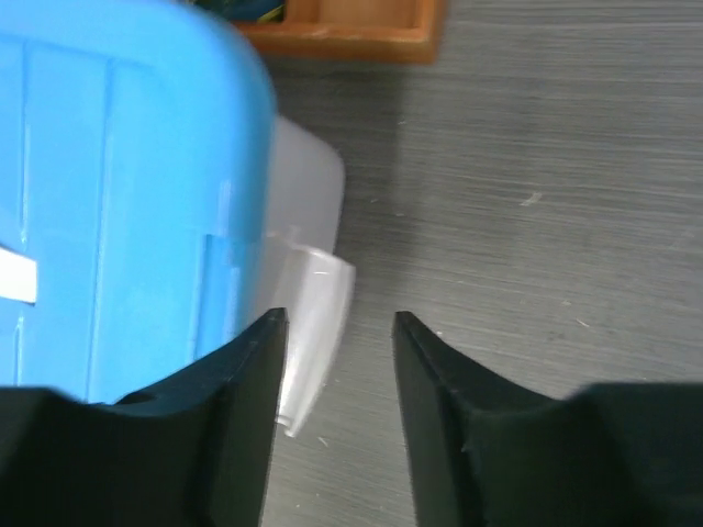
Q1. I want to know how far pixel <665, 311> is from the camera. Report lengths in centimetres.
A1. Pixel <665, 311> sits about 26.9 cm away.

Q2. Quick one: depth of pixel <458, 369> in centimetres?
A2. About 9.0 cm from the camera.

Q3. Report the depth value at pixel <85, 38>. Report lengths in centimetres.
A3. The camera is 15.7 cm from pixel <85, 38>.

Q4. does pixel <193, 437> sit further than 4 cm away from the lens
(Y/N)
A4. Y

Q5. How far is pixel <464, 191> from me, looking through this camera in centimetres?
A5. Maybe 29.6 cm.

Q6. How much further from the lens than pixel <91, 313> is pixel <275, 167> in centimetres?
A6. My estimate is 4.1 cm.

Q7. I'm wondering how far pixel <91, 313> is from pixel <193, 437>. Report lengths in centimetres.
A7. Roughly 14.4 cm in a straight line.

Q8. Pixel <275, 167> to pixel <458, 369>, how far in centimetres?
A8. Just about 16.0 cm.

